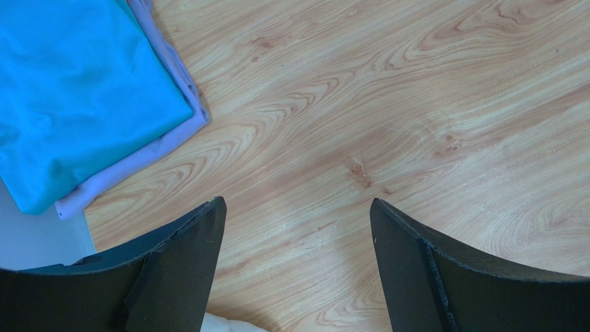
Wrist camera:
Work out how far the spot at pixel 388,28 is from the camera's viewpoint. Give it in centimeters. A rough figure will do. 31cm
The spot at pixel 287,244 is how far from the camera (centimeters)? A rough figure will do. 31cm
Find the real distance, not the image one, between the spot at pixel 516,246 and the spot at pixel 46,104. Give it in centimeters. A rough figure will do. 47cm
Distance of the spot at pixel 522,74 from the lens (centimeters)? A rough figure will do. 28cm
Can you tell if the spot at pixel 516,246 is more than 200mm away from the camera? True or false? True
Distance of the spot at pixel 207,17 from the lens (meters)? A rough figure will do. 0.35m
